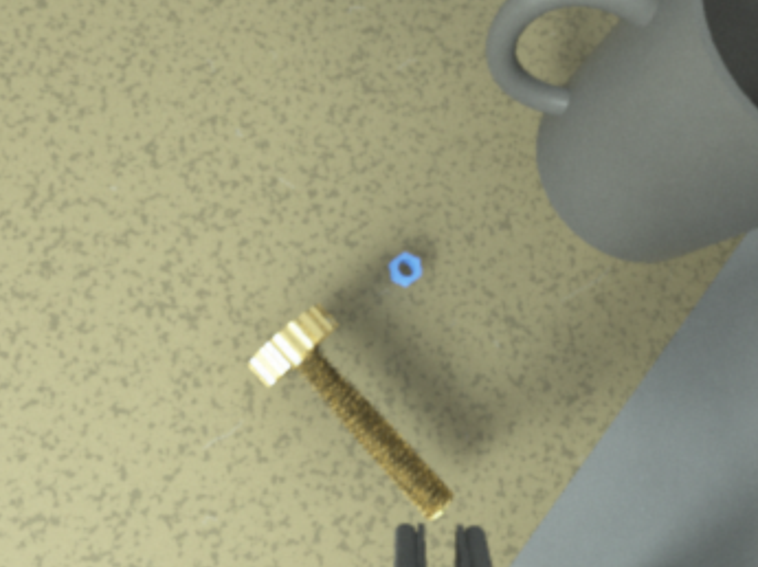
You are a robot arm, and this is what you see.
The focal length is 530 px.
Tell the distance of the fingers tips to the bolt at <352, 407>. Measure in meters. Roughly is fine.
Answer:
about 0.05 m
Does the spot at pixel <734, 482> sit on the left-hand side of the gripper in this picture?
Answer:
no
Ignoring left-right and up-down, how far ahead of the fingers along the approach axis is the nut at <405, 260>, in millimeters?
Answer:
about 66 mm
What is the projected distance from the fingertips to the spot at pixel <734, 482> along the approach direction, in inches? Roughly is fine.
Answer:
about 2 in
